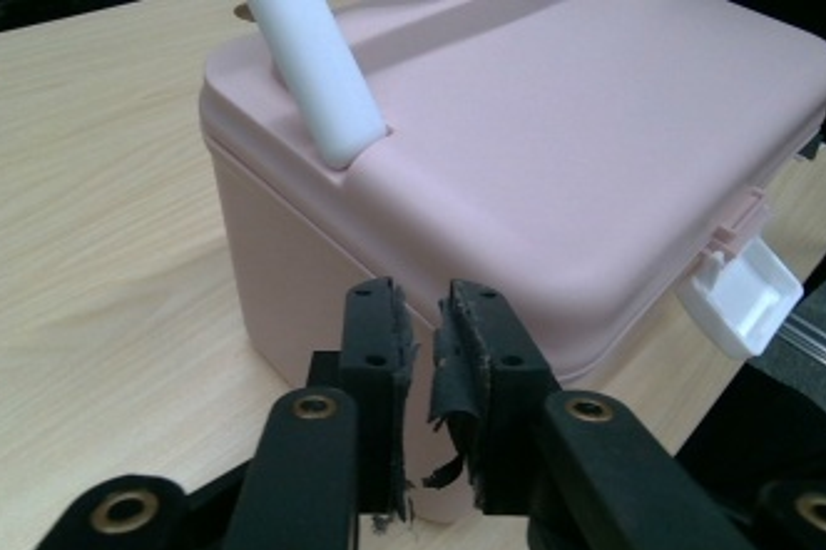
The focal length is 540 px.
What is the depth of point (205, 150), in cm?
38.3
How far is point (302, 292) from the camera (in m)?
0.20
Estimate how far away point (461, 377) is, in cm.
8.8
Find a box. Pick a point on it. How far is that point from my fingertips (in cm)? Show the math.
Where the fingertips would meet: at (424, 329), depth ≈ 11.2 cm
Box: at (600, 118), depth ≈ 16.0 cm
Forward = object depth - fingertip depth = 16.0 - 11.2 = 4.8 cm
Right of the fingertips ≈ 5.7 cm
Down from the fingertips ≈ -6.0 cm
Total distance = √(forward² + right² + down²) = √(4.8² + 5.7² + (-6.0)²) = 9.6 cm
